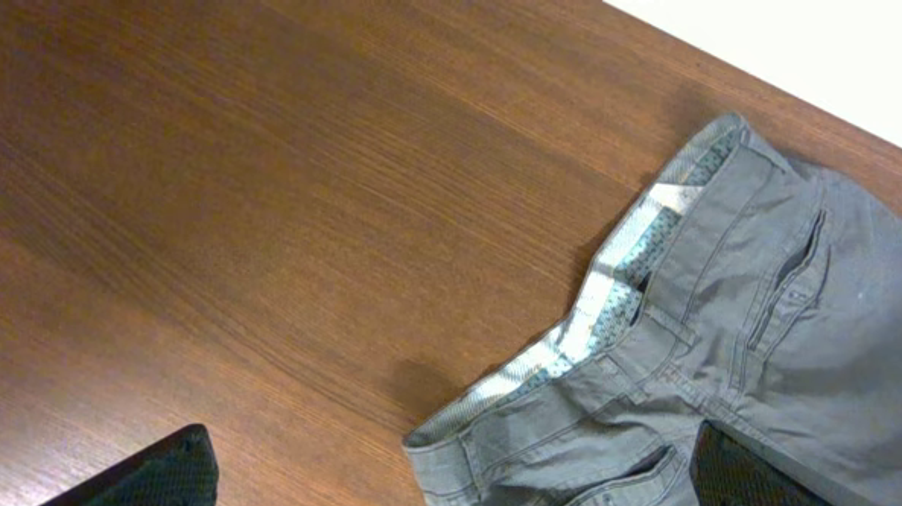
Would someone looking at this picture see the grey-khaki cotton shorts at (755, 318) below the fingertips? no
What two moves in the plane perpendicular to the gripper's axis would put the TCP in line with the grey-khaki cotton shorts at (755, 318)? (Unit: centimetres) 24.9 right; 14.2 down
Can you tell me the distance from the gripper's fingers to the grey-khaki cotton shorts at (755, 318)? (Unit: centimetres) 40.3
